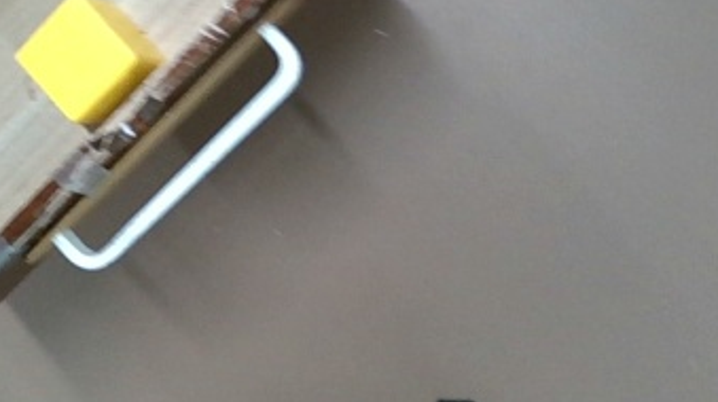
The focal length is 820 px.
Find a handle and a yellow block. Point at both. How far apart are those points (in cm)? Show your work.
Handle: pixel (276, 92), depth ≈ 41.6 cm
Yellow block: pixel (87, 56), depth ≈ 41.9 cm
Gap across the image ≈ 9.8 cm
Depth gap = 41.9 − 41.6 = 0.3 cm
Total distance = √(gap across the image² + depth gap²) = √(9.8² + 0.3²) = 9.8 cm
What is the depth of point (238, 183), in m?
0.572
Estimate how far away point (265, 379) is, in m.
0.564
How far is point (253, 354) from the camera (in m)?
0.567
